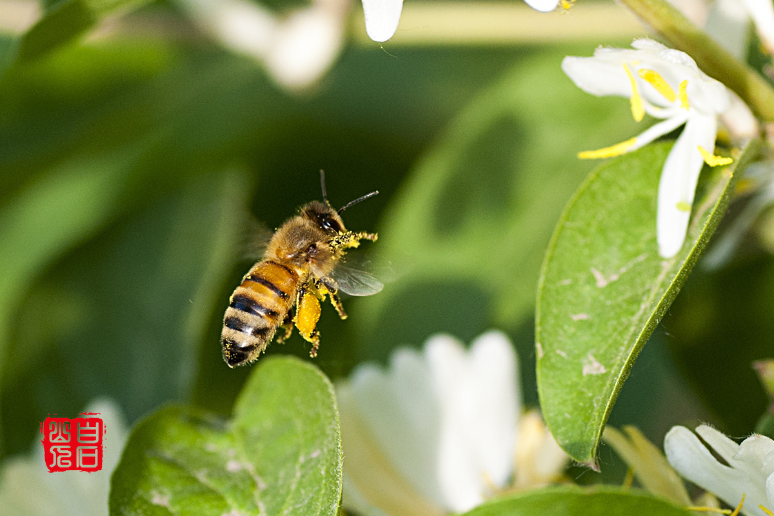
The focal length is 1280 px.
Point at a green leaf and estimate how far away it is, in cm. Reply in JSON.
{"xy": [610, 287], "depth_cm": 8.1}
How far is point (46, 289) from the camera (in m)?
0.134
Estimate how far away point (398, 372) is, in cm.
11.2
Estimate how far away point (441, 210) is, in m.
0.129
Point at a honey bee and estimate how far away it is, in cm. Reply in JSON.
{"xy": [295, 280], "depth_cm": 10.1}
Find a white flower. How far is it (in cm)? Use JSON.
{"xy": [667, 102], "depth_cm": 8.3}
